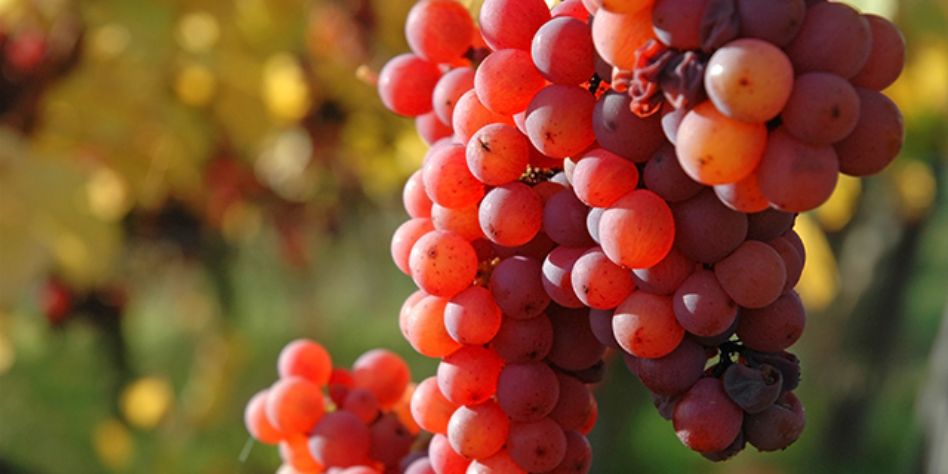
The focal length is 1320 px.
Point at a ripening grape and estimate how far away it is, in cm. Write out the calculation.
Position in the image: (719, 145)
Endpoints: (677, 138), (762, 153)
Span in pixels = √((762 − 677)² + (153 − 138)²) = 86 px
Real span ≈ 1.4 cm
Distance = focal length × real span ÷ span in pixels = 1320 × 1.4 ÷ 86 = 21.5 cm
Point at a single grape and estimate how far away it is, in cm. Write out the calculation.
Position in the image: (748, 80)
Endpoints: (705, 73), (793, 86)
Span in pixels = √((793 − 705)² + (86 − 73)²) = 89 px
Real span ≈ 1.4 cm
Distance = focal length × real span ÷ span in pixels = 1320 × 1.4 ÷ 89 = 20.8 cm
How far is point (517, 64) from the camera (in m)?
0.250
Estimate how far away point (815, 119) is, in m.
0.211
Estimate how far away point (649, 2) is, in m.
0.221
